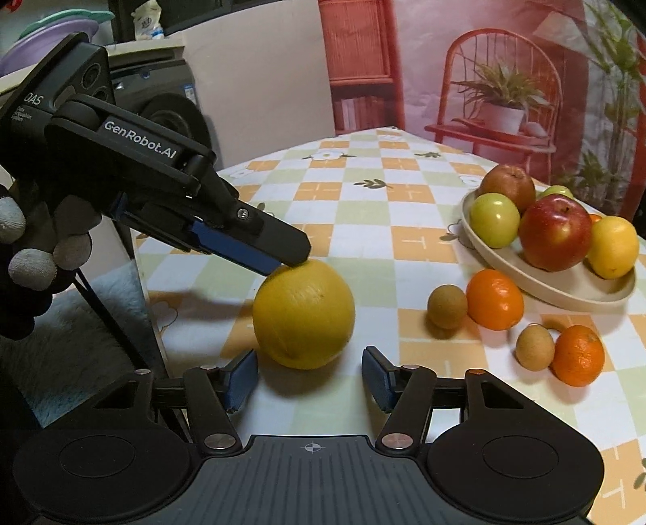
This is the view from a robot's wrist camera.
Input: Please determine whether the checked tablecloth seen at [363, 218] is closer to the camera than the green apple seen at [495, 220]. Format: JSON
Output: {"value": false}
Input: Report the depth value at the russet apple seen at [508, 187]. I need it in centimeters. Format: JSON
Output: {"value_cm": 22.2}
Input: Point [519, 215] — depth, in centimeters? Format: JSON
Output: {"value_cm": 20.2}
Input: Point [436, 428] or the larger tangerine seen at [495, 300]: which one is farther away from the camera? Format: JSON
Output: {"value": "larger tangerine seen at [495, 300]"}
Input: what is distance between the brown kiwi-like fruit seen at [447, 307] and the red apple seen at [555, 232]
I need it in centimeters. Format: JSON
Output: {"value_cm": 11.0}
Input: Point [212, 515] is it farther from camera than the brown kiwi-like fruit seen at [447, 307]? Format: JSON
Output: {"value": false}
